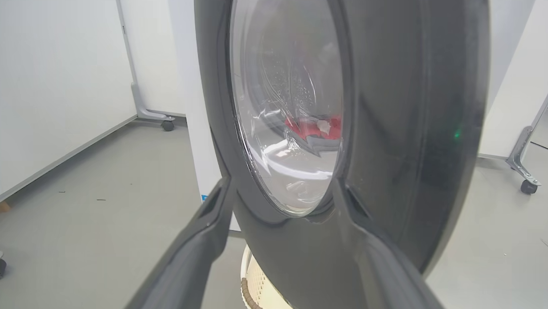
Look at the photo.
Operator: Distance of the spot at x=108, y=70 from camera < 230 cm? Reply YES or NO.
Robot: YES
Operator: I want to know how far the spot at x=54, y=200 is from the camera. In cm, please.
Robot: ~82.5 cm
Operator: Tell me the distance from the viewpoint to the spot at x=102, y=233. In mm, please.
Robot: ~706 mm
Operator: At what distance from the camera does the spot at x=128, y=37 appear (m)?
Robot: ~1.153 m
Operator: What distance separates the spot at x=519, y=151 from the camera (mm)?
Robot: ~973 mm
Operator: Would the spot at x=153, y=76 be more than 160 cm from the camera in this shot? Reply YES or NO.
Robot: NO
